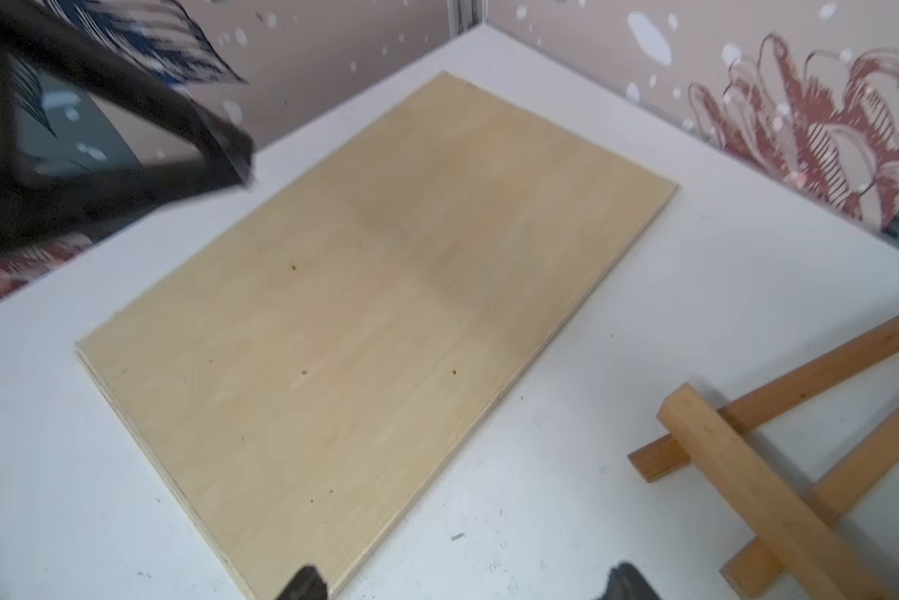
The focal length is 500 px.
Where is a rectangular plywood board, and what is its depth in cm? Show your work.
Position in the image: (300, 374)
Edges: (174, 492), (618, 157)
Apparent span = √((618 - 174)² + (492 - 157)²) = 556 px
Physical span ≈ 44.9 cm
Distance from the camera = focal length × physical span / apparent span = 500 × 44.9 / 556 = 40.4 cm
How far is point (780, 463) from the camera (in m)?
0.333
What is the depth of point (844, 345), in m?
0.349
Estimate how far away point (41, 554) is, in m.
0.335
